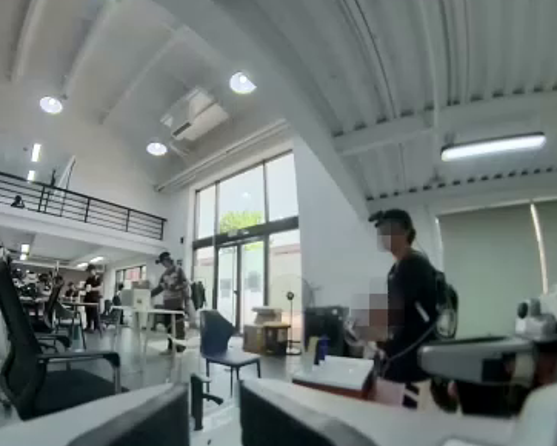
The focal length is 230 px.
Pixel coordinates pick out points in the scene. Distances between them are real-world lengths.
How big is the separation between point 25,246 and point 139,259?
3164mm

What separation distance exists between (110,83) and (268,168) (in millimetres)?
4263

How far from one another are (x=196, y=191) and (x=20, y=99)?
5282mm

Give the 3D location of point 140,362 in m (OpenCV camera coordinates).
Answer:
(-1.609, 1.695, 2.144)

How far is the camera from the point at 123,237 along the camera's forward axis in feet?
16.651

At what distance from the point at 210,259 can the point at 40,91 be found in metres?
6.152

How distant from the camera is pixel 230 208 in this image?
6071mm

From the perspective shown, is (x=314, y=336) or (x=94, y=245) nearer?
(x=314, y=336)

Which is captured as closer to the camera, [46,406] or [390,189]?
[46,406]

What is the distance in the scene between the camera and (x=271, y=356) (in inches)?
141.47

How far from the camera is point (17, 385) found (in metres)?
0.366

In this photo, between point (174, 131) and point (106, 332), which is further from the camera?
point (174, 131)

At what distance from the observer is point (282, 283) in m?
4.728

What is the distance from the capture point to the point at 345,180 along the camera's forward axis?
3082 mm

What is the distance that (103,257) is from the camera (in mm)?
5113

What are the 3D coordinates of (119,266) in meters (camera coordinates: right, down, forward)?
(-4.445, 1.133, 5.435)

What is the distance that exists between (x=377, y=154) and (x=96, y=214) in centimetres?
600.6

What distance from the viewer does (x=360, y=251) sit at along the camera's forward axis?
4112 millimetres

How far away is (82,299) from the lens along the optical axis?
3.446 metres

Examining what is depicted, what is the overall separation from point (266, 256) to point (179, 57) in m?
4.686

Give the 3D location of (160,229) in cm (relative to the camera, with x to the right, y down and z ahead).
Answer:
(-346.9, 11.9, 636.0)

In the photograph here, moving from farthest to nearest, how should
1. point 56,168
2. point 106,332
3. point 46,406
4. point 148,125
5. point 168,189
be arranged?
point 168,189, point 148,125, point 56,168, point 106,332, point 46,406

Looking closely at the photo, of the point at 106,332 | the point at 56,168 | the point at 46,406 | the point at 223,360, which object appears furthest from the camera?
the point at 56,168
